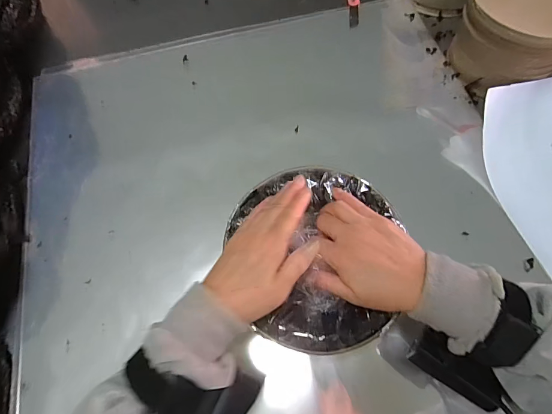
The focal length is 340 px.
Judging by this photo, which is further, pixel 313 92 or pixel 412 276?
pixel 313 92

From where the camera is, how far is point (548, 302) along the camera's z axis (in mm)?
249

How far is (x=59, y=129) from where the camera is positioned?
2.003 ft

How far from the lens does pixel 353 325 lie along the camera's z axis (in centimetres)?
31.0

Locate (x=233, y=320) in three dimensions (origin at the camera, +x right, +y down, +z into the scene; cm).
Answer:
(-3.3, 8.5, 26.2)

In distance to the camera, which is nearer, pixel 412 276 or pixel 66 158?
pixel 412 276

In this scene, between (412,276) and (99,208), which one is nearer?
(412,276)

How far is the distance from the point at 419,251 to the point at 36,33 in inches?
30.90

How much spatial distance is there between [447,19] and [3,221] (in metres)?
0.740

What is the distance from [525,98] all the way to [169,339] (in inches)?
20.43

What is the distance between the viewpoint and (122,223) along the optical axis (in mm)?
448

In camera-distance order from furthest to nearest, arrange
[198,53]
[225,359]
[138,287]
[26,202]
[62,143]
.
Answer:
[62,143], [198,53], [26,202], [138,287], [225,359]

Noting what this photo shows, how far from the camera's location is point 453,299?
26.6 cm

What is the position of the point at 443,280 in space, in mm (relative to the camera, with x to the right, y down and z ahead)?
(132, 57, 272)

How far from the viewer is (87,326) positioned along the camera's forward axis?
15.69 inches

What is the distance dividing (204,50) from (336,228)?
14.64 inches

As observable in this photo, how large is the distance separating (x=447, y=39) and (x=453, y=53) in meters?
0.061

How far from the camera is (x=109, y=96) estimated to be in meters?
0.498

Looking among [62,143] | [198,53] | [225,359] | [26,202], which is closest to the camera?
[225,359]

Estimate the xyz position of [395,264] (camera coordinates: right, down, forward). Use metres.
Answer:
(0.098, 0.047, 0.284)

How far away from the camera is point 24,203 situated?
1.516ft

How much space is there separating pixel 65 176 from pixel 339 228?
0.551 m

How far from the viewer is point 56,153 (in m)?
0.602
